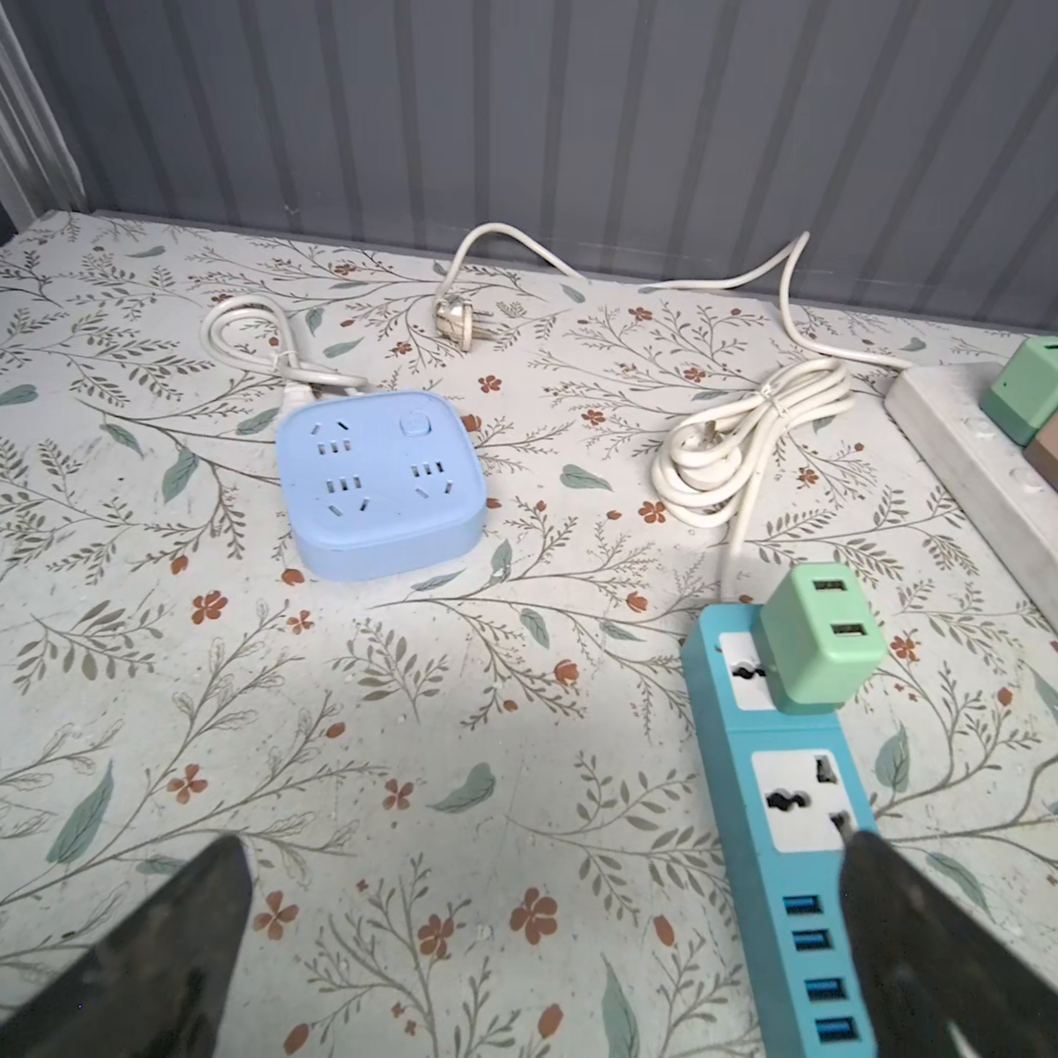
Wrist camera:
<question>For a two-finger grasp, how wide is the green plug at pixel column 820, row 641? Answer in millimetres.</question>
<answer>Maybe 44 mm.</answer>
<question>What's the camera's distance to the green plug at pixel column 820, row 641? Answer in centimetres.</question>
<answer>I'd estimate 21.2 cm.</answer>
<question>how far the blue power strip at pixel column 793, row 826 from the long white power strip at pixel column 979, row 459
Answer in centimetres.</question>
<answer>Best guess: 25.2 cm.</answer>
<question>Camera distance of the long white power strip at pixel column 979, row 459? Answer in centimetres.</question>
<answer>Looks like 34.8 cm.</answer>
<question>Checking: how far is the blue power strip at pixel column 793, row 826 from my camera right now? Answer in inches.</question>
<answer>It's 8.5 in away.</answer>
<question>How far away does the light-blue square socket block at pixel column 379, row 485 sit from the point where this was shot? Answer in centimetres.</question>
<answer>29.6 cm.</answer>
